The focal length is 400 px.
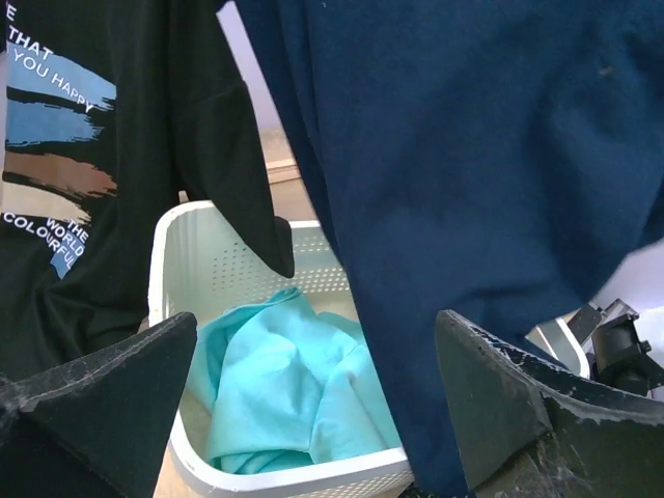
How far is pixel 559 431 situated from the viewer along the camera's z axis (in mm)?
69

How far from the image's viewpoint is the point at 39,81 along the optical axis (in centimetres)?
39.0

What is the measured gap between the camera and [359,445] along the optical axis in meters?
0.38

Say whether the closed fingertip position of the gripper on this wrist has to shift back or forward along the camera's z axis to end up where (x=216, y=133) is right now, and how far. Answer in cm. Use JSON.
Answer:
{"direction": "forward", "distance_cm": 20.2}

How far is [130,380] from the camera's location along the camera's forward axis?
100 mm

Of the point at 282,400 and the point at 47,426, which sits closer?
the point at 47,426

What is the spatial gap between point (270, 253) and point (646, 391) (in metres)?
0.47

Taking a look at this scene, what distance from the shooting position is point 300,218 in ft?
2.35

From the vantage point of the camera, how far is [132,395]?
0.10m

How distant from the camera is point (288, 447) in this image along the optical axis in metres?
0.36

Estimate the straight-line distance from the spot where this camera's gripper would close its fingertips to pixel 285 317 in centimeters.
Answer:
35.5

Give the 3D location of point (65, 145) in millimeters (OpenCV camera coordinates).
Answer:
(-284, -112, 417)

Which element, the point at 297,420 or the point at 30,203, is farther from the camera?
the point at 30,203

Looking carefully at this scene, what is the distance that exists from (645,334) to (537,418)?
0.54 metres

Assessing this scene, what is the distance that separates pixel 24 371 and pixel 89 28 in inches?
13.43

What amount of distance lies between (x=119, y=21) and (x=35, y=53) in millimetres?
147

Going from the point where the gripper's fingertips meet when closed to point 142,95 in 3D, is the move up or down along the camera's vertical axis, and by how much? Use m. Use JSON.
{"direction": "up", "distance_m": 0.146}

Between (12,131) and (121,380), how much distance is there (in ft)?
1.50

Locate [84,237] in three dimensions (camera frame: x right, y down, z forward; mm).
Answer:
(-287, -18, 454)

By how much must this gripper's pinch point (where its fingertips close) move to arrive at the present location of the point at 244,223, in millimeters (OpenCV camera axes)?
(-84, -54, 254)

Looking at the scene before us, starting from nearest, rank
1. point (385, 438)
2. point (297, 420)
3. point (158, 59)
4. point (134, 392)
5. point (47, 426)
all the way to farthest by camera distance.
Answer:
point (47, 426) → point (134, 392) → point (158, 59) → point (297, 420) → point (385, 438)

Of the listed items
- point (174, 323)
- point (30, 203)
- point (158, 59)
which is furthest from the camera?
point (30, 203)

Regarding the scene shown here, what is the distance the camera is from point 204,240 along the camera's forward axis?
0.43 metres

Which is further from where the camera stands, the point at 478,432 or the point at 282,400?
the point at 282,400

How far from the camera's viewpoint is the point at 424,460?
0.869ft

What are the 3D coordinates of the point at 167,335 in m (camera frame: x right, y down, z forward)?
(-0.052, 0.025, 0.123)

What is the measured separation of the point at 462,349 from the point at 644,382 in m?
0.49
